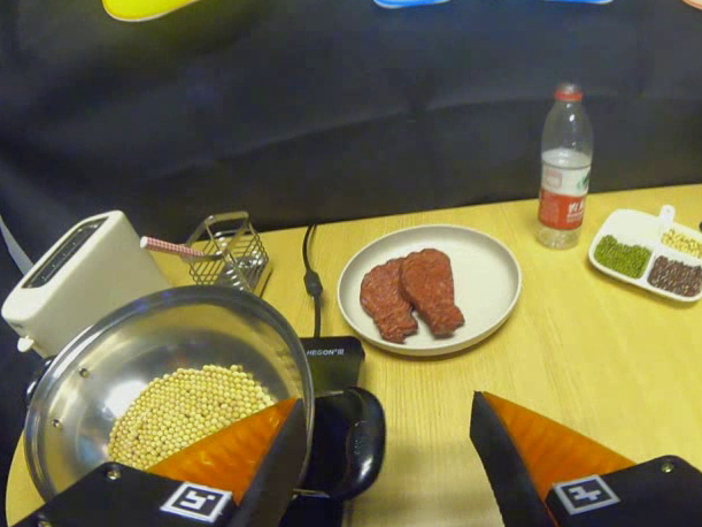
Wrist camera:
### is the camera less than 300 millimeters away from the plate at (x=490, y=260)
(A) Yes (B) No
B

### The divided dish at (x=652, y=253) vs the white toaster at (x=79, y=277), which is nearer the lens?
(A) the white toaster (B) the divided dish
A

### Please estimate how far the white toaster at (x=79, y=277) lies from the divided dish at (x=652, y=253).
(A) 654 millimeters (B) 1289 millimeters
A

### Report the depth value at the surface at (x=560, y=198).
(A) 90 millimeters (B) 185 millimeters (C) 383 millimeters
C

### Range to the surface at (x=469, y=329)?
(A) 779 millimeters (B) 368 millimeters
B

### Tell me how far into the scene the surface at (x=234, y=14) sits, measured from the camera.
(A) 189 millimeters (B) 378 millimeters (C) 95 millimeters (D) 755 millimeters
B

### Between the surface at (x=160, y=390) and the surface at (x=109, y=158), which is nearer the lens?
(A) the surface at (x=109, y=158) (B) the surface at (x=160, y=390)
B

